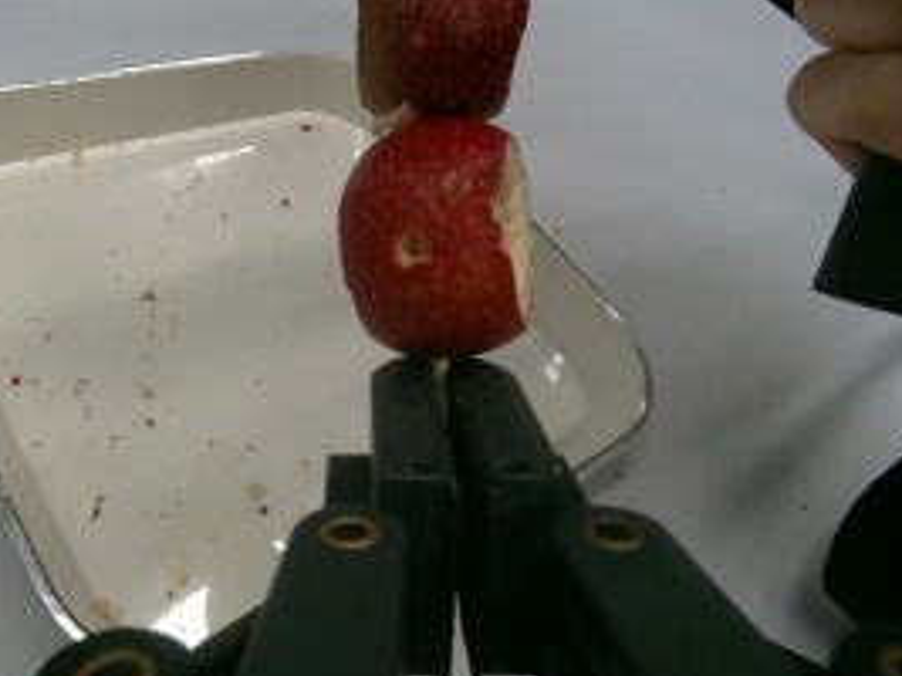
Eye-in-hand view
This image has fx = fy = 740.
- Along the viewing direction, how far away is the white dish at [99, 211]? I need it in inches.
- 7.3 in
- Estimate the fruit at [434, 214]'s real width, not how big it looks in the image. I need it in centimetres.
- 2.4 cm
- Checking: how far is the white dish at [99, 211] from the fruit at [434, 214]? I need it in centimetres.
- 12.4 cm
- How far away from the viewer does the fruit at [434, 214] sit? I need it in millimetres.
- 87 mm
